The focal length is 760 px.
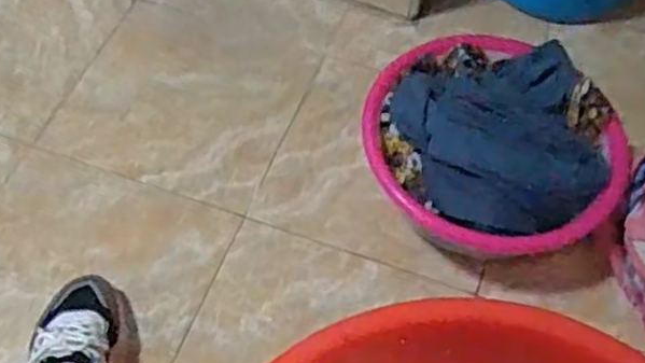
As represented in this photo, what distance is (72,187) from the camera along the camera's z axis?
94.2 cm

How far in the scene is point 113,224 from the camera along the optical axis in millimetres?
919

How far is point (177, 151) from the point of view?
97.5 centimetres

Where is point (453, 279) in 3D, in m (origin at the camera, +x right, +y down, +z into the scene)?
(0.159, 0.119, 0.918)

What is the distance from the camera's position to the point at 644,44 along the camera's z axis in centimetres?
111.1

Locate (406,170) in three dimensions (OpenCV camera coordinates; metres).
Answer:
(0.098, -0.012, 0.881)

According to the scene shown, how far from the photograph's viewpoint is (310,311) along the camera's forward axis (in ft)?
2.85

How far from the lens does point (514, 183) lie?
34.08 inches

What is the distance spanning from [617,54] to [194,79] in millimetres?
607

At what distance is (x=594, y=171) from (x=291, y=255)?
36.6 cm

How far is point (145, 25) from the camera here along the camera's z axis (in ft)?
3.57

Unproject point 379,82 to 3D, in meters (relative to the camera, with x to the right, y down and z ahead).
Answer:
(0.070, -0.120, 0.924)

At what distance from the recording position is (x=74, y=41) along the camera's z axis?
3.456ft

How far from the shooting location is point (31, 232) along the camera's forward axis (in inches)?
35.63

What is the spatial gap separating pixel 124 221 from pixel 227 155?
155 millimetres

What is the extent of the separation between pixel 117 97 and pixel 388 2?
40.9cm

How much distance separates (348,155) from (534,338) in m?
0.36

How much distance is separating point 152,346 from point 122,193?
0.681 feet
